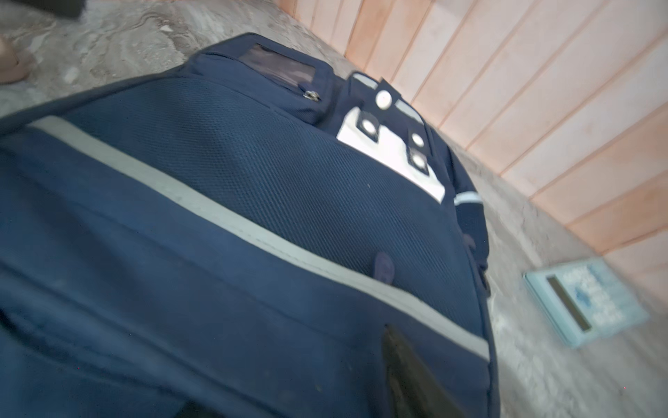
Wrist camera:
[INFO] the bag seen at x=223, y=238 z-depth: 3.7 in
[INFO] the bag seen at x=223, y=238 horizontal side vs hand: Left
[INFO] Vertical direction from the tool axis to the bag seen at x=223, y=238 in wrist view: Up
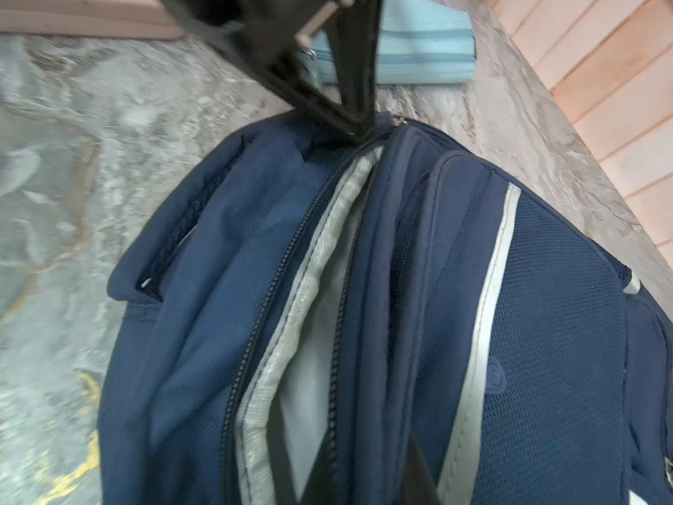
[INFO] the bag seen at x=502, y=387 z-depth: 5.2 in
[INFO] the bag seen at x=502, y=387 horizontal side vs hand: Right
